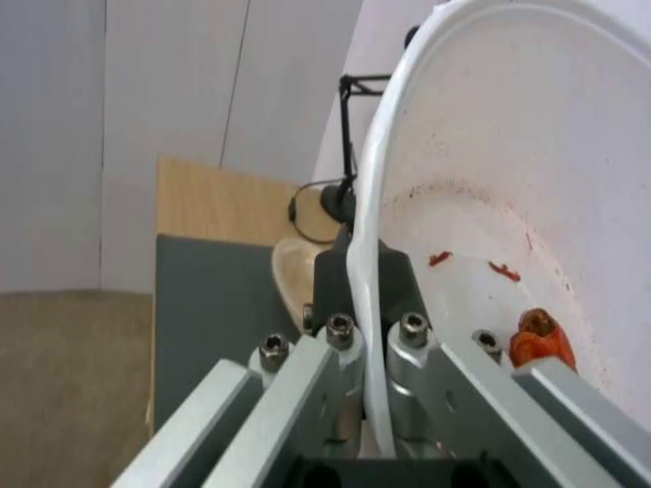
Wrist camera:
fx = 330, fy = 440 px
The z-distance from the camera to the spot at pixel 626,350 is 7 inches.
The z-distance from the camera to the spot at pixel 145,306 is 54 inches.
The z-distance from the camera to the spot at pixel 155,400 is 17 inches.
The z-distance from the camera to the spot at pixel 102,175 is 46 inches.
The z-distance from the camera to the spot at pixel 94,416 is 42 inches.
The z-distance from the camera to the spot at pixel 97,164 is 45 inches.
